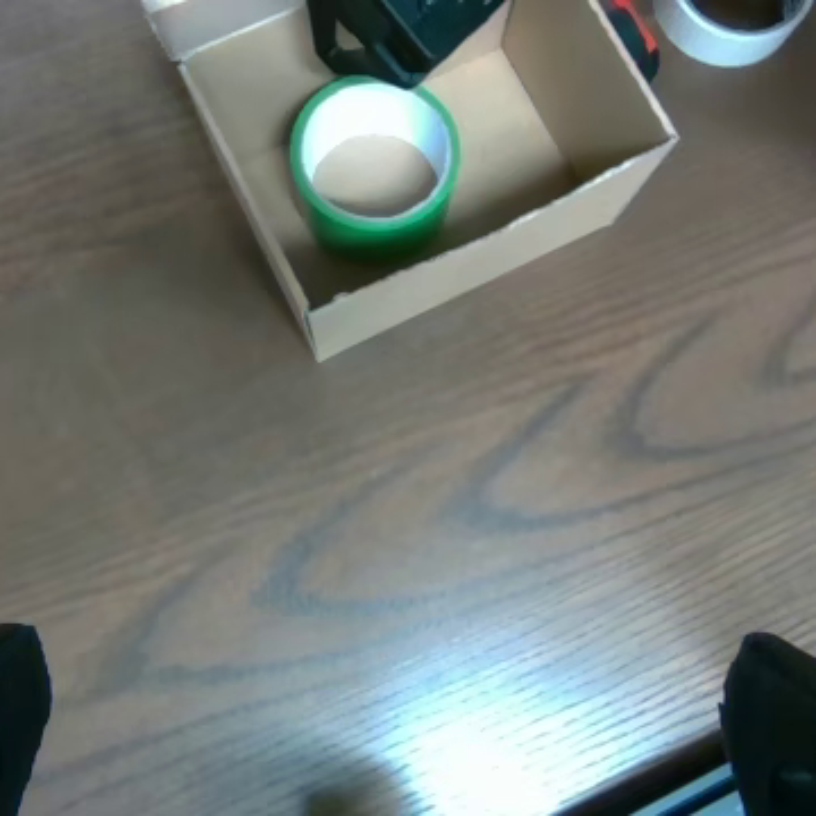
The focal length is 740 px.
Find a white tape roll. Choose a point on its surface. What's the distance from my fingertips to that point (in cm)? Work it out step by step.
Where the fingertips would meet: at (373, 669), depth ~ 9.5 cm
White tape roll: at (726, 46), depth ~ 43.2 cm
Ahead = object depth - fingertip depth = 43.2 - 9.5 = 33.7 cm
Right of the fingertips ~ 20.5 cm
Down from the fingertips ~ -24.8 cm
Total distance = sqrt(ahead**2 + right**2 + down**2) = sqrt(33.7**2 + 20.5**2 + (-24.8)**2) = 46.6 cm
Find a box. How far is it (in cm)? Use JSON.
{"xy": [565, 132], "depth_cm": 42.1}
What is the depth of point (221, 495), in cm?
40.3
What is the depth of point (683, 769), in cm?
38.3
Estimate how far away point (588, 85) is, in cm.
37.6
